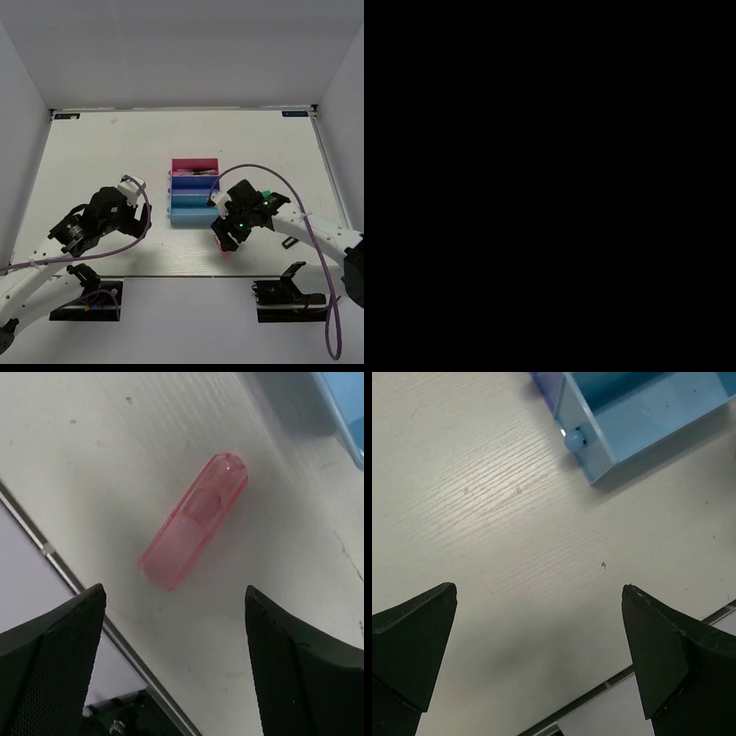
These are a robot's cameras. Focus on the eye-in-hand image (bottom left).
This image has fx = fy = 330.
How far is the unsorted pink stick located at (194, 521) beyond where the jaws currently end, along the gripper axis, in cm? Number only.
4.5

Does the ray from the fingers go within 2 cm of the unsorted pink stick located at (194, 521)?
Yes.

